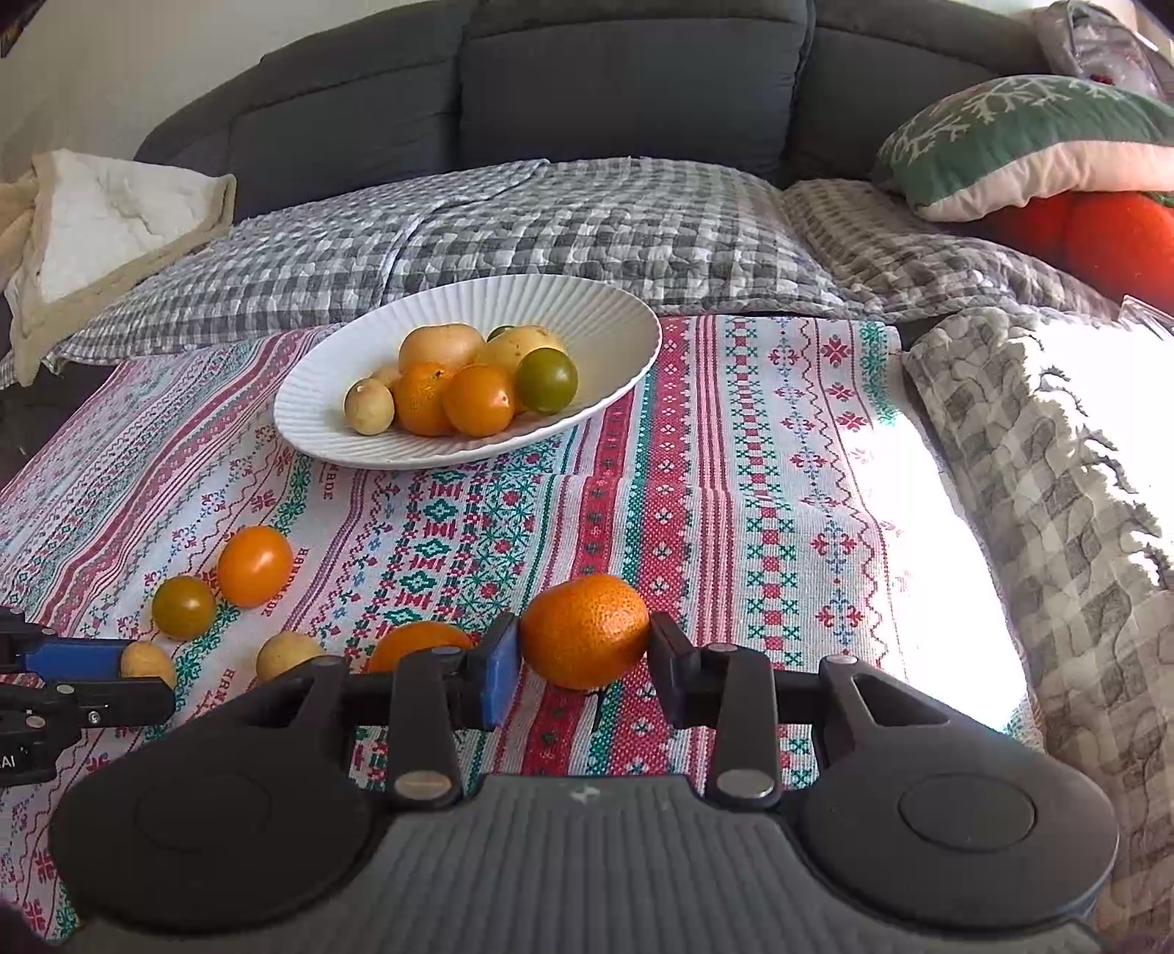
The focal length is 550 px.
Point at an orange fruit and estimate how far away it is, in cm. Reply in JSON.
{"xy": [585, 630], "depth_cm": 12.9}
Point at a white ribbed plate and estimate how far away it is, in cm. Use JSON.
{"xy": [609, 332], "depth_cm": 29.7}
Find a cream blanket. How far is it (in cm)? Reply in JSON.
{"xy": [156, 220], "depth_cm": 83.8}
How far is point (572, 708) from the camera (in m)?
0.162
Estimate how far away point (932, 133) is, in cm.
32.9
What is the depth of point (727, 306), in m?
0.327
